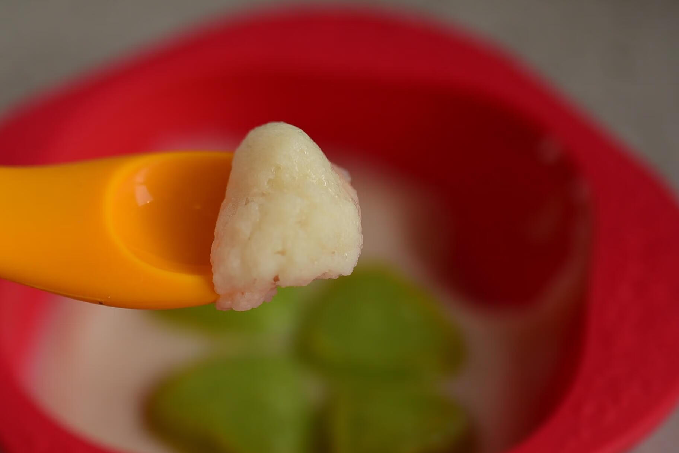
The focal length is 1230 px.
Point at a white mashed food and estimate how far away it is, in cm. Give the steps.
Position in the image: (283, 219)
Edges: (248, 309), (309, 138)
Size in pixels = sqrt((309 - 248)^2 + (309 - 138)^2) = 182 px
True size ≈ 2.7 cm
Distance from the camera = focal length * true size / size in pixels = 1230 * 2.7 / 182 = 18.2 cm
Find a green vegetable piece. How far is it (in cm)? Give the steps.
Position in the image: (238, 412)
Edges: (150, 399), (310, 425)
Size in pixels = sqrt((310 - 150)^2 + (425 - 399)^2) = 162 px
True size ≈ 3.0 cm
Distance from the camera = focal length * true size / size in pixels = 1230 * 3.0 / 162 = 22.8 cm
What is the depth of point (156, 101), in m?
0.254
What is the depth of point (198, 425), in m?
0.227
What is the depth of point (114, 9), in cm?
31.1
